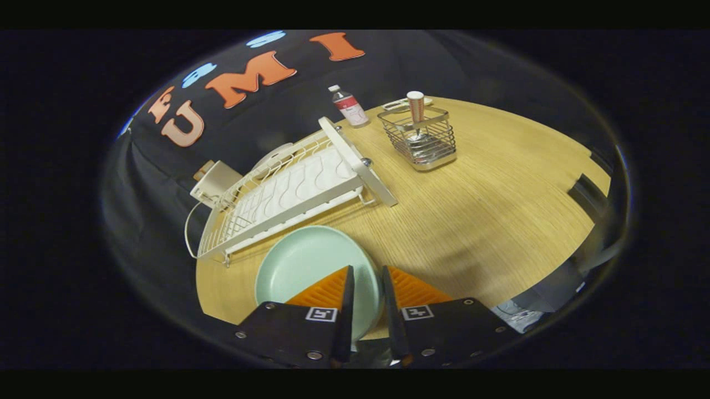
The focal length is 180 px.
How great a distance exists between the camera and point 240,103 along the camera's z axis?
535mm

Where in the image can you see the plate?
(308, 266)

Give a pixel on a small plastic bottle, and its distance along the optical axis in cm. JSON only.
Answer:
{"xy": [349, 108], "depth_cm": 49.9}

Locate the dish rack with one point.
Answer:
[288, 194]

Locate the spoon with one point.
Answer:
(415, 118)

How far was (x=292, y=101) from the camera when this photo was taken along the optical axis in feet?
2.005

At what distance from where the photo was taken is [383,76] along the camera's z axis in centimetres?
60.5

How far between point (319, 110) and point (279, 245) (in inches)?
27.82

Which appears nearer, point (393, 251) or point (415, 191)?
point (393, 251)

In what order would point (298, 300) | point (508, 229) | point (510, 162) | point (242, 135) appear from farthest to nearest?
point (242, 135), point (510, 162), point (508, 229), point (298, 300)

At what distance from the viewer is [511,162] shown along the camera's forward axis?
211mm

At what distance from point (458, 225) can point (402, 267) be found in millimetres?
84

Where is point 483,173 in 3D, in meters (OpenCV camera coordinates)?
(0.186, -0.058, 0.223)

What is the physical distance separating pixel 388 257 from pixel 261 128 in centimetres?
80.6

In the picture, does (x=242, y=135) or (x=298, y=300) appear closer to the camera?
(x=298, y=300)

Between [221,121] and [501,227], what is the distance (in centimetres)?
99.0

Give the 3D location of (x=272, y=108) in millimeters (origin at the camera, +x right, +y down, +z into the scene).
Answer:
(-374, -485, 605)

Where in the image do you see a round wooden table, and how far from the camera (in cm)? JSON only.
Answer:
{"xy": [460, 221], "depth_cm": 18.8}

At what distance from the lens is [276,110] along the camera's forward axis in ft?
2.028

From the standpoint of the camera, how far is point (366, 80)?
60.8 cm

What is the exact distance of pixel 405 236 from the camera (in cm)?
20.6

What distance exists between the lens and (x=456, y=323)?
61mm

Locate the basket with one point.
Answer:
(421, 141)
